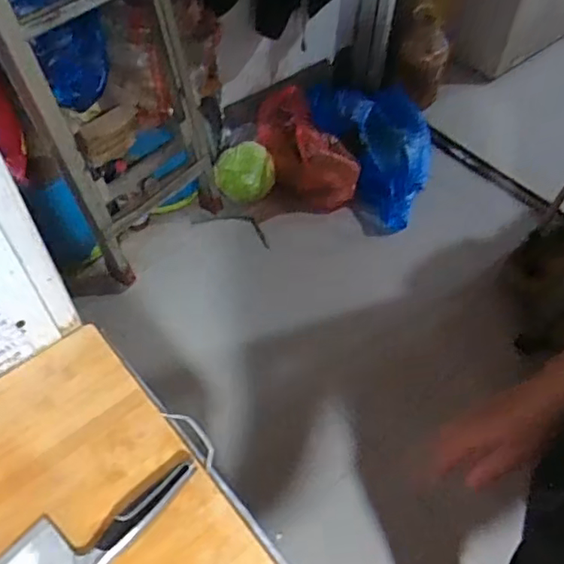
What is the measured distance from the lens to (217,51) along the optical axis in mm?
1495

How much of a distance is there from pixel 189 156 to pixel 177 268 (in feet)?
1.07

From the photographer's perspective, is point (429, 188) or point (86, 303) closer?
point (86, 303)

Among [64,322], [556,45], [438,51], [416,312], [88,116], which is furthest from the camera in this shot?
[556,45]

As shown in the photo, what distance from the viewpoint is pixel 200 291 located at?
1.60 metres

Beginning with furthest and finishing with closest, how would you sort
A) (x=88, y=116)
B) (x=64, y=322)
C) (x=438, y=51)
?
(x=438, y=51)
(x=88, y=116)
(x=64, y=322)

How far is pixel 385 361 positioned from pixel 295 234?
1.510 feet

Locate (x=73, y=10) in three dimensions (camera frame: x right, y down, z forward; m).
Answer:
(-0.416, -0.540, 1.111)

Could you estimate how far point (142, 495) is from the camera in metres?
0.54

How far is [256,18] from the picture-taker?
151.0cm

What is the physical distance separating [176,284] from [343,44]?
94.1 centimetres

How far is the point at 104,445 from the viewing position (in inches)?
22.78

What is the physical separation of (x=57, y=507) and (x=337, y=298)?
3.698ft

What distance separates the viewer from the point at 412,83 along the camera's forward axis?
182.9 cm

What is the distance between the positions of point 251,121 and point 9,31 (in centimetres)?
82.9

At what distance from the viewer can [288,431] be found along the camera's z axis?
1.46 metres

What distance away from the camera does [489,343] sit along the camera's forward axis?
152.5cm

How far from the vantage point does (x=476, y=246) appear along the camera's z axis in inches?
63.59

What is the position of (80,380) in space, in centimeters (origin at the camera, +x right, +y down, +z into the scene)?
(-22.4, 11.0, 61.9)

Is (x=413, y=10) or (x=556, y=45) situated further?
(x=556, y=45)

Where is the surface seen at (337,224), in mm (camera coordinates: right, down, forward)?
(168, -175, 1692)

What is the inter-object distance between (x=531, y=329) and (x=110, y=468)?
4.121ft
